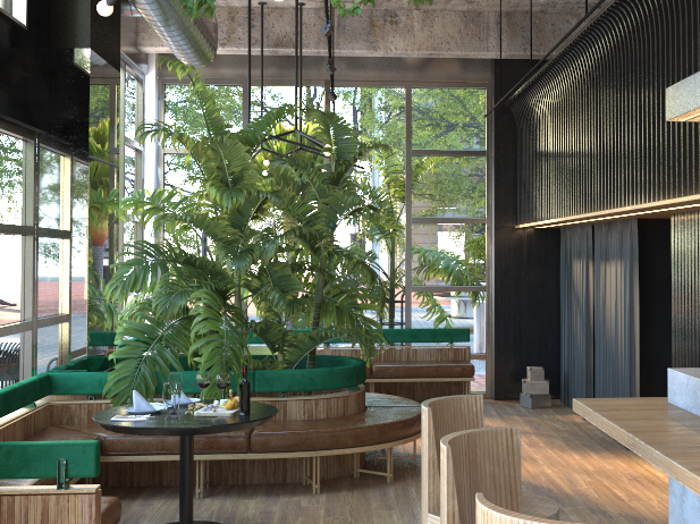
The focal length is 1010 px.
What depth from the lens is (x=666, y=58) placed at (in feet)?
20.4

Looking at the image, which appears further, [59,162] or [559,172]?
[559,172]

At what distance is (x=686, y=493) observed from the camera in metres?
4.19

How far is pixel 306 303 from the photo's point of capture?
26.1ft

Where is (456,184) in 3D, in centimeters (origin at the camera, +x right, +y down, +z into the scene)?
(128, -93, 1202)

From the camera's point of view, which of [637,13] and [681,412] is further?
[637,13]

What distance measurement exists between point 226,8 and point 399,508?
21.0 feet

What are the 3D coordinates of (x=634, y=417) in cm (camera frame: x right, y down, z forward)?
(115, 63, 401)

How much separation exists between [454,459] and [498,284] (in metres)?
8.67

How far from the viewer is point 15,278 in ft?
24.5

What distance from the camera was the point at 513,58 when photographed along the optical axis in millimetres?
11409

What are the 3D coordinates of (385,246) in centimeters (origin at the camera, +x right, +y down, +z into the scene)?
(43, -18, 1202)

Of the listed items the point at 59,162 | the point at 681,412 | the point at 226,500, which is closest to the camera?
the point at 681,412

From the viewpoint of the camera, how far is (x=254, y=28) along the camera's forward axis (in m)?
11.1

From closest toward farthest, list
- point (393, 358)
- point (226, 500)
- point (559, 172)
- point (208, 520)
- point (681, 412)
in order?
1. point (681, 412)
2. point (208, 520)
3. point (226, 500)
4. point (559, 172)
5. point (393, 358)

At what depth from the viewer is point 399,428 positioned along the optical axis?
758cm

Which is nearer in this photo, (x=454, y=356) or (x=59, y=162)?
(x=59, y=162)

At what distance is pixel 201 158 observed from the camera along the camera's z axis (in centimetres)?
835

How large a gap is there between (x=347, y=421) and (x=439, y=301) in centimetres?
464

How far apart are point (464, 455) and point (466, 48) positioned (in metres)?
8.42

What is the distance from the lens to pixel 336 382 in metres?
7.80

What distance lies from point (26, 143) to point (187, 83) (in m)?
4.45

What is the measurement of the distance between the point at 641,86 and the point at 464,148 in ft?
17.1
